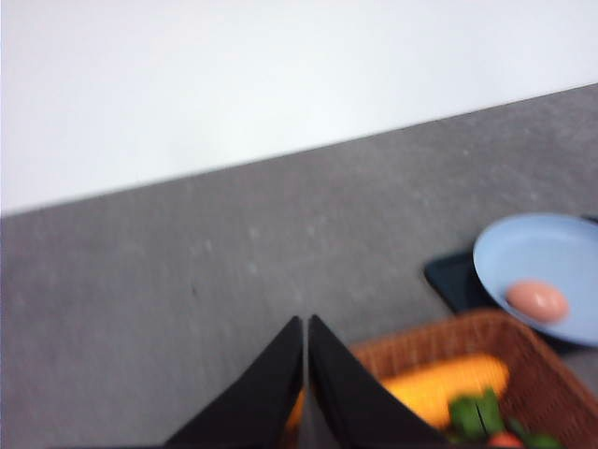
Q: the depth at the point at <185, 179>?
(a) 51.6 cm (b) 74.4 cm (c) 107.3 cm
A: (b)
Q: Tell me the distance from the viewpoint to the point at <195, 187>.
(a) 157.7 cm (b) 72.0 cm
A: (b)
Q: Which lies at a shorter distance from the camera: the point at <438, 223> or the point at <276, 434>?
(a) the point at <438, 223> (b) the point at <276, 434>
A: (b)
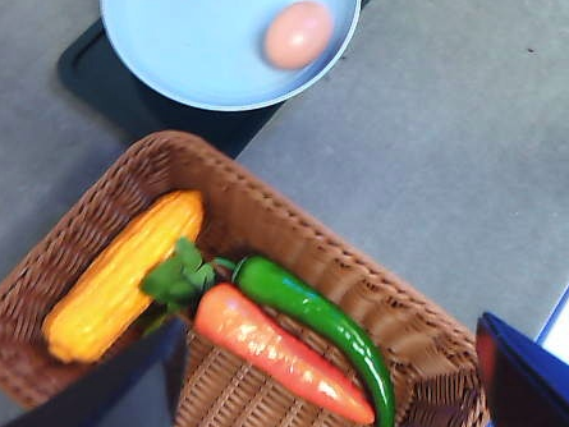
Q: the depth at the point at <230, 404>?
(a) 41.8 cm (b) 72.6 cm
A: (a)
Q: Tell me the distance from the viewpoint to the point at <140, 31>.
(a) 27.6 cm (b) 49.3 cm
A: (b)
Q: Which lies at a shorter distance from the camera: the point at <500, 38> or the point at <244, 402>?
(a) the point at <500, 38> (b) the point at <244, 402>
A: (b)
